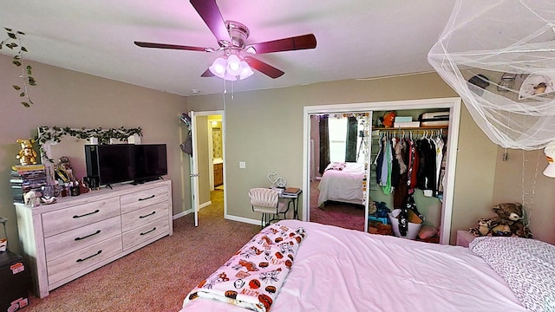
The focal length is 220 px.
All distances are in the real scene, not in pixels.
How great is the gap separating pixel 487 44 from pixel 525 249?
1.28 m

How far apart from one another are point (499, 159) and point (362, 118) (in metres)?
1.96

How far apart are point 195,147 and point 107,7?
2.24m

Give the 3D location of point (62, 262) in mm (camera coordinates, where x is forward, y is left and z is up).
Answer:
(2115, 2119, -1045)

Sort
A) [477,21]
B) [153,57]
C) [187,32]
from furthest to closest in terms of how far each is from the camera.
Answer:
1. [153,57]
2. [187,32]
3. [477,21]

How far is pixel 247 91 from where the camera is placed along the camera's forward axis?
3.60 m

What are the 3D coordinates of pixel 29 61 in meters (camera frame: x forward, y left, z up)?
(2.20, 2.54, 0.96)

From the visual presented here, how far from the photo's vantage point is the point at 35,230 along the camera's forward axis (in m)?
1.93

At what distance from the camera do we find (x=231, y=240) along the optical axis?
123 inches

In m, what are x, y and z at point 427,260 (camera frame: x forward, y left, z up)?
(1.53, -1.07, -0.74)

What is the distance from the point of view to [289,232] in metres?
1.87

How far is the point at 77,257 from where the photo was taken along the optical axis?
2.23m

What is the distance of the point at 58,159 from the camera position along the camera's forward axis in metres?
2.42

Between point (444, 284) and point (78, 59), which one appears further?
point (78, 59)

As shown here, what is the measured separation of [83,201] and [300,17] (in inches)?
107

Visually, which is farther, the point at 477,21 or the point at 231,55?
the point at 231,55

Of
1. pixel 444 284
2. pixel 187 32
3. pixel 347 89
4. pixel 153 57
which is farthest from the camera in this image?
pixel 347 89

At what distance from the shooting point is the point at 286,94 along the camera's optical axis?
3.35 meters

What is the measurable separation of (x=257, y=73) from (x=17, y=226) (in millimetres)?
2974

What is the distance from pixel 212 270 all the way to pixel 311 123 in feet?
8.70

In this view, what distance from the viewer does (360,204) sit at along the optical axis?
4250 mm

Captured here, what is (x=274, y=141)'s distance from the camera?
3506mm

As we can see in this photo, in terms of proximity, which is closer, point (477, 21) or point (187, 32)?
point (477, 21)
